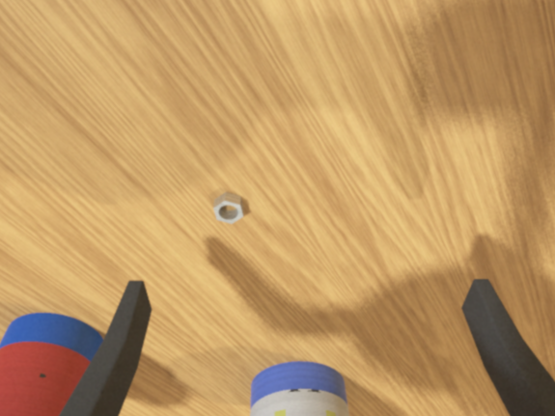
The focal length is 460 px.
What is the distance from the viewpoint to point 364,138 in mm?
149

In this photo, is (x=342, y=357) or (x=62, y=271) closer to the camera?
(x=62, y=271)

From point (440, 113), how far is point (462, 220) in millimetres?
49

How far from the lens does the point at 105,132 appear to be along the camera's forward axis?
146 mm

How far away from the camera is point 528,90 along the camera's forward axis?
0.139 meters

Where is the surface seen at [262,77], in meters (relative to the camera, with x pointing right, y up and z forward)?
(-0.005, 0.038, 0.135)

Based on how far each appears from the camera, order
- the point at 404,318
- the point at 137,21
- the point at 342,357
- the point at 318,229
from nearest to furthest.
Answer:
the point at 137,21, the point at 318,229, the point at 404,318, the point at 342,357

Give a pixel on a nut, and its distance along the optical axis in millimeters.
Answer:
(225, 213), 166 millimeters

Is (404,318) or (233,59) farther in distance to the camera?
(404,318)

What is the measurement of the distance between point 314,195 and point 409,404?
0.172 metres

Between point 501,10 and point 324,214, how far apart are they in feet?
0.276

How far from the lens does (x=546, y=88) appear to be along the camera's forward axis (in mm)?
139

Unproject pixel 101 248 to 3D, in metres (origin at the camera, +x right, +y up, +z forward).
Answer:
(-0.069, -0.016, 0.179)

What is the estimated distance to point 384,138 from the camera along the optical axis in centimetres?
14.9

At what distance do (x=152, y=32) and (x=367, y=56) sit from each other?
2.38 inches

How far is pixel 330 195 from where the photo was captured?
164mm

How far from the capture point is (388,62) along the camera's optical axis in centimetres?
13.3

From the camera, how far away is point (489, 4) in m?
0.123
